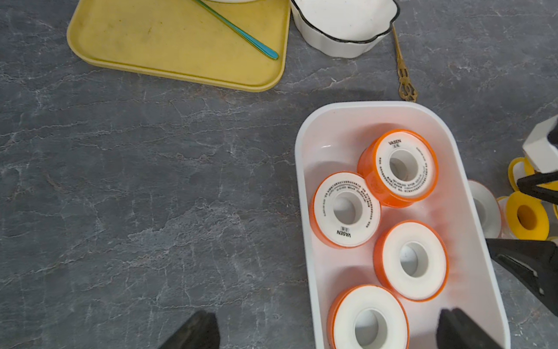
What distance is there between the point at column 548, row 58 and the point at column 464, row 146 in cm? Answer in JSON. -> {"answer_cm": 24.2}
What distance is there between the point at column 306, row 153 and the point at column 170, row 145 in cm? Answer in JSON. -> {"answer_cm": 13.8}
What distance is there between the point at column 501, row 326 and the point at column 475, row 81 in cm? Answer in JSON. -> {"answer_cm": 30.1}
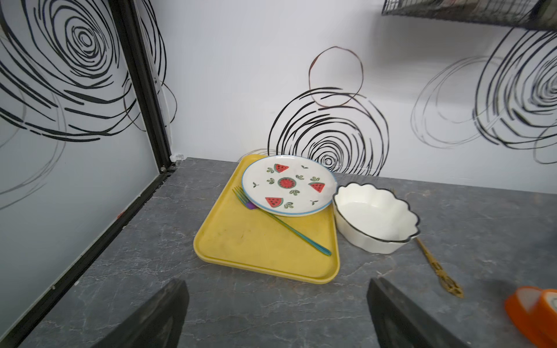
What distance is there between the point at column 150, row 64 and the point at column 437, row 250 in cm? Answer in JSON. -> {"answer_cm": 67.9}
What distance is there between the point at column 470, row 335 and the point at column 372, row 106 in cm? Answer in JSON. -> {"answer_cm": 40.5}
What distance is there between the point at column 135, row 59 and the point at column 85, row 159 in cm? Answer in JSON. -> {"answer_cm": 21.7}
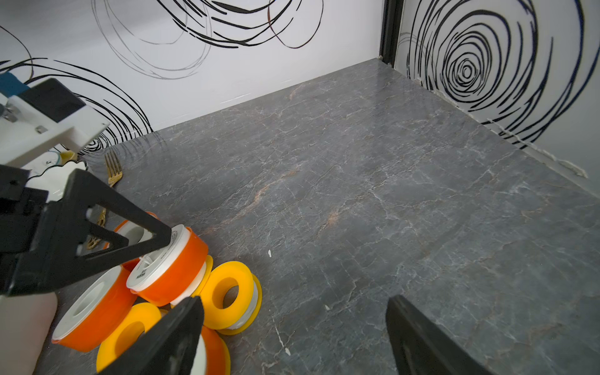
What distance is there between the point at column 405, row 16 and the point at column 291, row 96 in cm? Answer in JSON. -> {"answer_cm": 30.0}
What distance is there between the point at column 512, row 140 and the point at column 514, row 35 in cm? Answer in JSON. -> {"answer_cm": 13.9}
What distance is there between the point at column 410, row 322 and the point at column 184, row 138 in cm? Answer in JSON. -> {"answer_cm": 48.4}
